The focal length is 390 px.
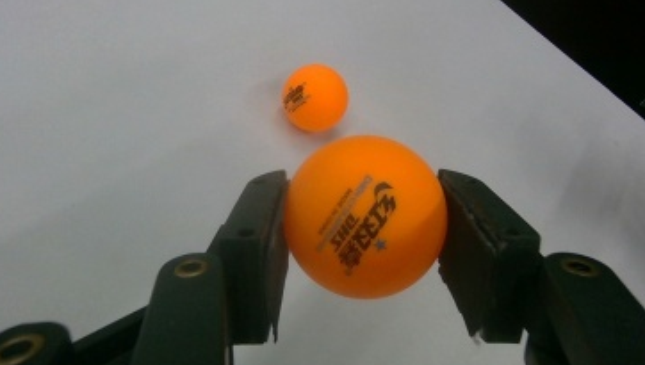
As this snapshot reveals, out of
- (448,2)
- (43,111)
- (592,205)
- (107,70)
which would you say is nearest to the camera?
(43,111)

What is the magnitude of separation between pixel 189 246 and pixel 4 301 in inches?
2.76

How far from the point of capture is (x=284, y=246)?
9.0 cm

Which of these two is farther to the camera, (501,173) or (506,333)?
(501,173)

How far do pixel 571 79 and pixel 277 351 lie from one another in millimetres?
420

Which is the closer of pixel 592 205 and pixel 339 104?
pixel 339 104

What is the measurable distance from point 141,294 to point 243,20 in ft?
0.66

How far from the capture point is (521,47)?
0.41 metres

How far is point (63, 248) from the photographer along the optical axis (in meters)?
0.16

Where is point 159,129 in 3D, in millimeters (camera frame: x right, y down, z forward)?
(-88, -29, 207)

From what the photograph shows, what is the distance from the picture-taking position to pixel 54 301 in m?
0.15

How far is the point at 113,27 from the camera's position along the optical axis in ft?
0.76

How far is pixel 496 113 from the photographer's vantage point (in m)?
0.33

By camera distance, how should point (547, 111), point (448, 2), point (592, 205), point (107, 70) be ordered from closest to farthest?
point (107, 70), point (592, 205), point (547, 111), point (448, 2)

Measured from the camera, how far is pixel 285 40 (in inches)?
11.08

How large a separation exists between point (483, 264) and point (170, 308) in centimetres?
5.2

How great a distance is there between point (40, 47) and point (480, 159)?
11.45 inches

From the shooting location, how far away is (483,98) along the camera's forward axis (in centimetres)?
33.3

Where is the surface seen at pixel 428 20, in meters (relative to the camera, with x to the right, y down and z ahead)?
(0.102, -0.157, 0.369)

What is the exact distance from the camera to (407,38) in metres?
0.34

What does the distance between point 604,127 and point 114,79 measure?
0.44 metres

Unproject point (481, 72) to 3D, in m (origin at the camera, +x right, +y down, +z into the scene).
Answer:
(0.148, -0.103, 0.355)
